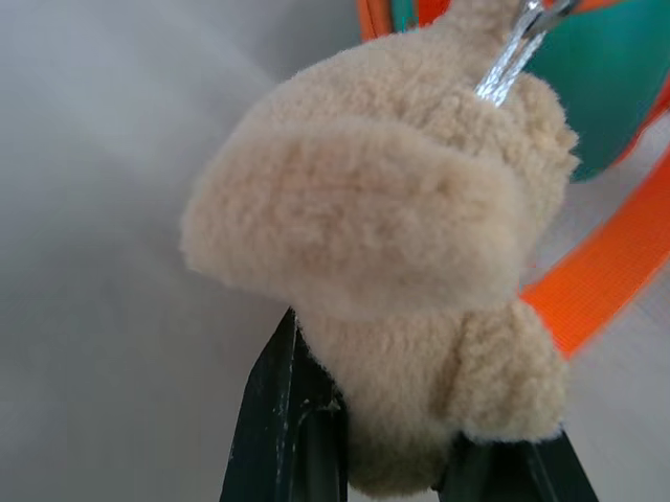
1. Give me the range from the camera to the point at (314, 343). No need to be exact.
approximately 6 cm
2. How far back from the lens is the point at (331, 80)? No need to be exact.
approximately 7 cm
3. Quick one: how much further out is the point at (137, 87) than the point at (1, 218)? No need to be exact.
approximately 4 cm
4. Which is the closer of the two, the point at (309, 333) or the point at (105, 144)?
the point at (309, 333)
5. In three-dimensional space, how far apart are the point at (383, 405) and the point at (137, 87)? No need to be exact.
approximately 14 cm
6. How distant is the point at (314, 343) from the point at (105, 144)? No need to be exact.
approximately 11 cm
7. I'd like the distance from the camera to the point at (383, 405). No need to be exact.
approximately 6 cm
